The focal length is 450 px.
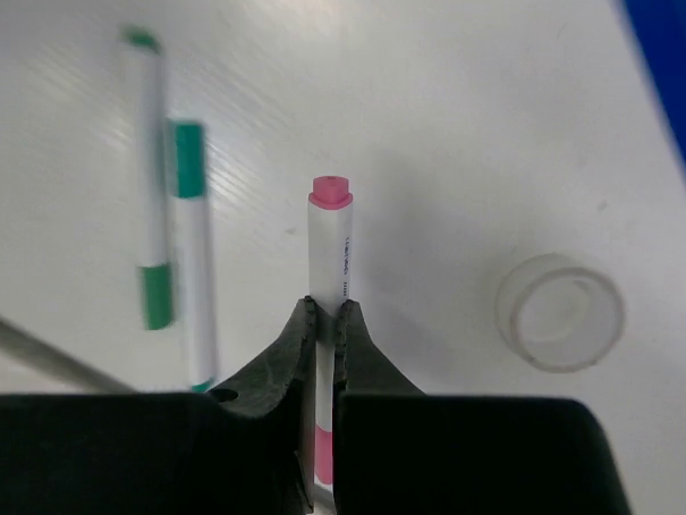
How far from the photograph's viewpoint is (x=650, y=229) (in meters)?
0.187

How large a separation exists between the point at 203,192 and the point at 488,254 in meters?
0.120

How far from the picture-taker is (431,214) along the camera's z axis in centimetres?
18.3

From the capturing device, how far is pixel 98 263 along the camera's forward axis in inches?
7.35

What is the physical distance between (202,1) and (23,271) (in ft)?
0.435

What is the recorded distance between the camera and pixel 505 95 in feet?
0.553

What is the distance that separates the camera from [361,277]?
7.53 inches

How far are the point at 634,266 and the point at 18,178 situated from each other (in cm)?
25.9

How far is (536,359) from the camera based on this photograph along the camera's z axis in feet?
0.653

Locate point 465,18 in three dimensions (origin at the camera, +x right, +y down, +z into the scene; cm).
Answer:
(4.4, -8.7, 16.0)

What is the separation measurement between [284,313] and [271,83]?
0.094 m

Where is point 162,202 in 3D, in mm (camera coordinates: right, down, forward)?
(-72, -22, 178)

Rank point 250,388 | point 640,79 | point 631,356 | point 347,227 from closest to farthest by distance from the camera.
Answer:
point 250,388
point 347,227
point 640,79
point 631,356

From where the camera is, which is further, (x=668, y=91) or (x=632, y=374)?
(x=632, y=374)

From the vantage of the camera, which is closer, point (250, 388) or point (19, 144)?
point (250, 388)

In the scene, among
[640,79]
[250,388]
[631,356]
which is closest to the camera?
[250,388]

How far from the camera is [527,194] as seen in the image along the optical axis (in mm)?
181

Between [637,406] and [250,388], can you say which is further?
[637,406]

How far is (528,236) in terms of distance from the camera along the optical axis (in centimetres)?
18.7

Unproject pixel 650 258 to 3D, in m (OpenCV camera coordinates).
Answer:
(0.134, 0.000, 0.191)

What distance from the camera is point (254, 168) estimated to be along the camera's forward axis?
0.175 m

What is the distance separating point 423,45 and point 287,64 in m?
0.051

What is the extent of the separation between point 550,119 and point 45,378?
0.243m
